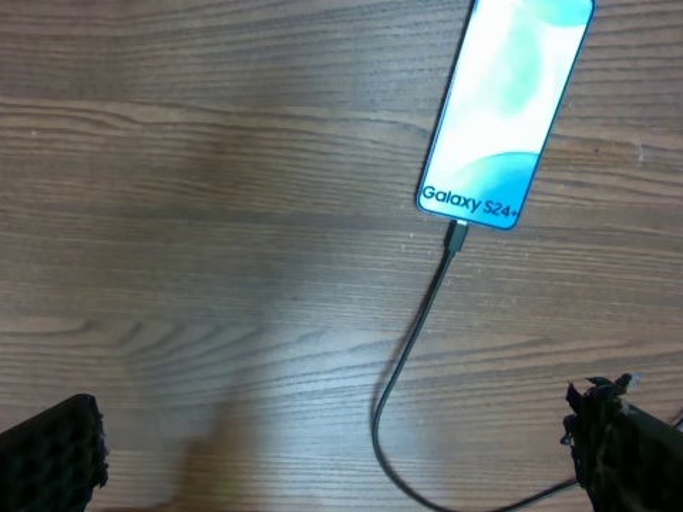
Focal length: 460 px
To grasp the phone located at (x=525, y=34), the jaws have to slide right.
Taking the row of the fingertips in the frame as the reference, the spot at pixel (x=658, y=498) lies below it.
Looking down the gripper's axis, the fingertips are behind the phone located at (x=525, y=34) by 25.6 cm.
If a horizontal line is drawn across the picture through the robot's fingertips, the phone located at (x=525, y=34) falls above it.
